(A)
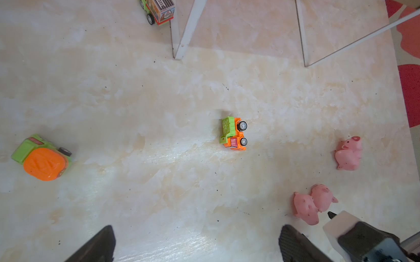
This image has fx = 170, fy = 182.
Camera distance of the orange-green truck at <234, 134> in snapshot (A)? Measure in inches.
9.9
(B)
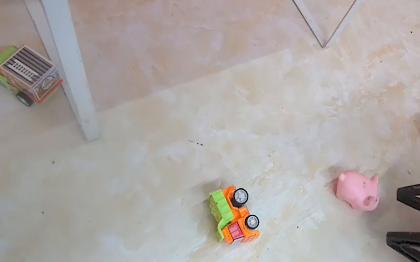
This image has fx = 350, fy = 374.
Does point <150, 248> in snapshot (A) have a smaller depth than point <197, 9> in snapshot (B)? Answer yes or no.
Yes
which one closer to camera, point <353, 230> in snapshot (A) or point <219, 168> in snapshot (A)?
point <353, 230> in snapshot (A)
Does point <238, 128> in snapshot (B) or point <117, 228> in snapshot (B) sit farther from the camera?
point <238, 128> in snapshot (B)
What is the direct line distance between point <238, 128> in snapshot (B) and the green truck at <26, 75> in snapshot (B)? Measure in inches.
7.1
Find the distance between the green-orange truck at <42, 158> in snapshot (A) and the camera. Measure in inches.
5.8
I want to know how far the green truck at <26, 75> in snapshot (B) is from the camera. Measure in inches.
12.0
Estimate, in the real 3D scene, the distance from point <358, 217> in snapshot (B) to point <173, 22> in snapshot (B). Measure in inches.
10.8
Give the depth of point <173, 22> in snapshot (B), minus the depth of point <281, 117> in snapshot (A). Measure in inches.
2.6
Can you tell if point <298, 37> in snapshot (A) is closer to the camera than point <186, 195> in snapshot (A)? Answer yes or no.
No
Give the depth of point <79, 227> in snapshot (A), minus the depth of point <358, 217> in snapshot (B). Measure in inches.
-6.2
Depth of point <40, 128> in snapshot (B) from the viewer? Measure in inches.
12.8
